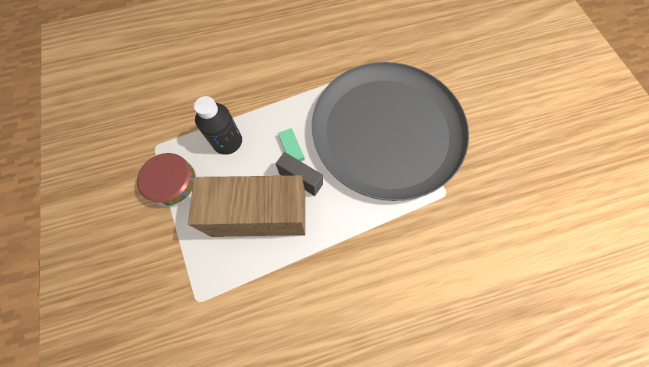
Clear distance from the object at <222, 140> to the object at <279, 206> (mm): 78 mm
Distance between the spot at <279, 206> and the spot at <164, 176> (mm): 213 mm
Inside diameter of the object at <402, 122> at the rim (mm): 268 mm
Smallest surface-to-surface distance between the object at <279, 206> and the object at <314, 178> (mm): 7 mm
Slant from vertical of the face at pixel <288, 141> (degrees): 90°
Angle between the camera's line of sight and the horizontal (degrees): 70°
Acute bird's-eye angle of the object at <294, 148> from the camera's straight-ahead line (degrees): 23°
